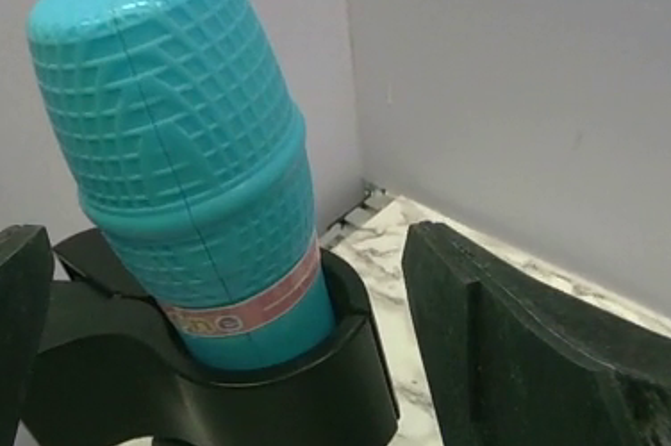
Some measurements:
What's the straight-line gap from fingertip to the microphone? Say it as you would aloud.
five centimetres
